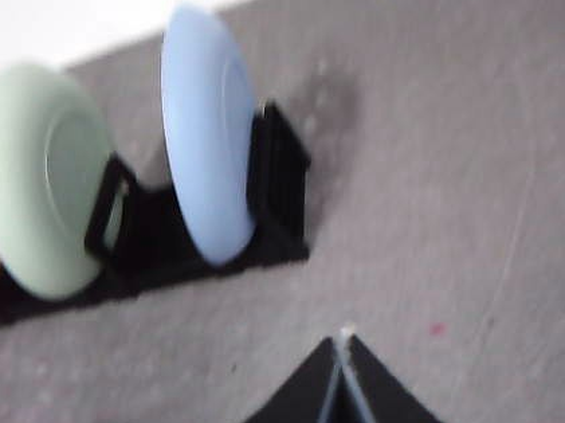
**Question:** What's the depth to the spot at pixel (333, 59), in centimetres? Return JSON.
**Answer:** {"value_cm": 63.3}

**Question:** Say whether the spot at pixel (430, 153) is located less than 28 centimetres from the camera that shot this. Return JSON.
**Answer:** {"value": false}

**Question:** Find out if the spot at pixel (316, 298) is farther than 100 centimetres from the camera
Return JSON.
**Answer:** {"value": false}

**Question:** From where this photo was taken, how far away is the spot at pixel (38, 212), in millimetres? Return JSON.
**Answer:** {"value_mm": 460}

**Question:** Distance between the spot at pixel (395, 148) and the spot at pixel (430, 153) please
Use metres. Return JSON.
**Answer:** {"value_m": 0.034}

